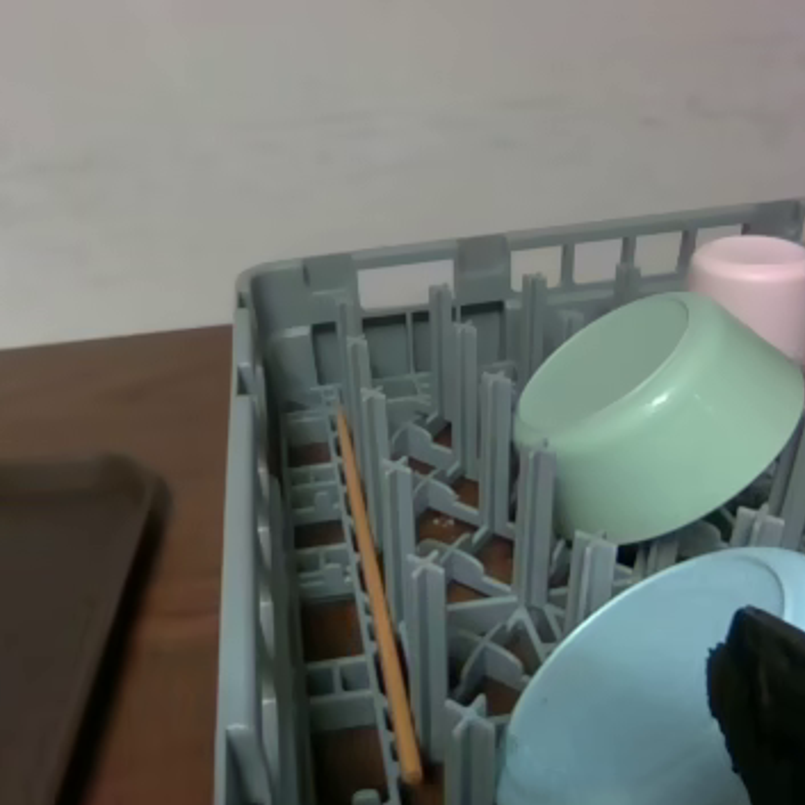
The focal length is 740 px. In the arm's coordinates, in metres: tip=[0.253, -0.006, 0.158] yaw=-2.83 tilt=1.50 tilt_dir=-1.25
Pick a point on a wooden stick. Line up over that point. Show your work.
Wooden stick: pixel (409, 755)
Going straight down, the gripper lands: below the picture
Error right in the picture ≈ 0.006 m
Error up in the picture ≈ 0.097 m
Picture right, in the arm's axes = (cos(yaw), sin(yaw)) = (cos(-2.83), sin(-2.83)) = (-0.952, -0.307)
Picture up, in the arm's axes = (-sin(yaw), cos(yaw)) = (0.307, -0.952)
Move = error right × picture right + error up × picture up = 0.006 × (-0.952, -0.307) + 0.097 × (0.307, -0.952) = (0.024, -0.094) m
New position = tip + move = (0.253, -0.006) + (0.024, -0.094) = (0.277, -0.100) m
Length of the move = √(0.024² + (-0.094)²) = 0.097 m
Lined up before moving (within 0.02 m)? 0.097 ≥ 0.02, so no
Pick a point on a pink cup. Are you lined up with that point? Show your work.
Pink cup: pixel (753, 272)
Going straight down, the gripper lands: below the picture
Error right in the picture ≈ 0.190 m
Error up in the picture ≈ 0.274 m
Picture right, in the arm's axes = (cos(yaw), sin(yaw)) = (cos(-2.83), sin(-2.83)) = (-0.952, -0.307)
Picture up, in the arm's axes = (-sin(yaw), cos(yaw)) = (0.307, -0.952)
Move = error right × picture right + error up × picture up = 0.190 × (-0.952, -0.307) + 0.274 × (0.307, -0.952) = (-0.097, -0.319) m
New position = tip + move = (0.253, -0.006) + (-0.097, -0.319) = (0.156, -0.325) m
Length of the move = √((-0.097)² + (-0.319)²) = 0.333 m
Lined up (within 0.02 m)? 0.333 ≥ 0.02, so no
